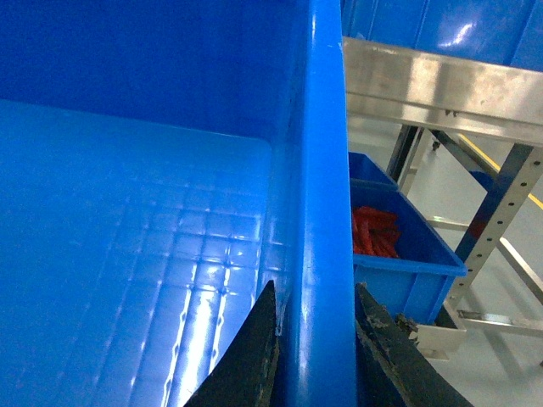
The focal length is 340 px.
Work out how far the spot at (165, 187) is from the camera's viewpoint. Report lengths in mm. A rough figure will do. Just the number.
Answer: 276
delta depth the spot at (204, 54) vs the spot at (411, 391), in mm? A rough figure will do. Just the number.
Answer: 183
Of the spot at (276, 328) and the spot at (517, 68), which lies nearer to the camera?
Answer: spot at (276, 328)
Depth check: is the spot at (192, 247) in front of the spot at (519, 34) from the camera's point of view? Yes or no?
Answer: yes
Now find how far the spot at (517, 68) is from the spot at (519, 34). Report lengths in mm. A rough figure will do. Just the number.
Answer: 42
